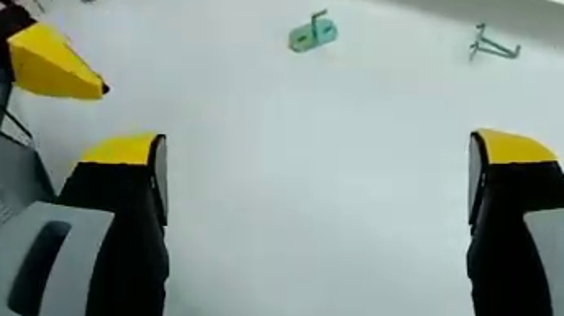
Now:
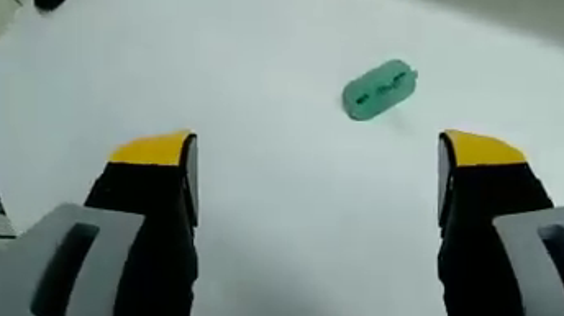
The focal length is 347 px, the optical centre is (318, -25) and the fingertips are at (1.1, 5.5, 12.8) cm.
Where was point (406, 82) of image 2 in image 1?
[334, 31]
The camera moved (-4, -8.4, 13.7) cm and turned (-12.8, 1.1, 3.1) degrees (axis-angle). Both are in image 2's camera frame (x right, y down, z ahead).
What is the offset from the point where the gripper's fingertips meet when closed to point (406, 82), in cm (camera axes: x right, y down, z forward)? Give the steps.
In image 1: (334, 31)
Lens distortion: small
With the camera's turn undone = (334, 31) rotated by (12.8, -1.1, -3.1) degrees = (328, -48)
Parallax in y = -48 − 82 = -130 px
Pixels from centre = -48 − (-25) = -23 px
Depth = (focal length × move down − pixels from centre × move ahead) / parallax = (347 × (-8.4) − (-23) × 13.7) / (-130) = (-2914.8 − (-315.1)) / (-130) = -2599.7 / (-130) = 20.0 cm
Right of the camera ≈ 5.4 cm
Down from the camera ≈ 6.5 cm
Offset = (right, down, depth) − fingertips = (5.4, 6.5, 20.0) − (1.1, 5.5, 12.8) = (4.3, 1.0, 7.2) cm
Is that point where the fingertips would close? no
